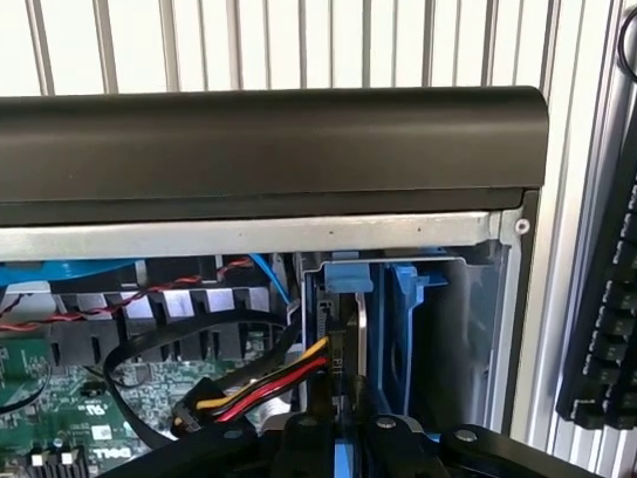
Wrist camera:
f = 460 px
Input: Check which of the point at [159, 191] and the point at [355, 309] is farther from the camera.
Output: the point at [355, 309]
Input: In three-dimensional space, how far apart are the point at [159, 191] and the point at [155, 320]?
Output: 4.3 in
Input: how far past the point at [319, 245] is the point at [395, 384], depth-wise
Output: 2.7 in
Input: Quick one: depth of the point at [155, 320]?
Output: 8.8 in
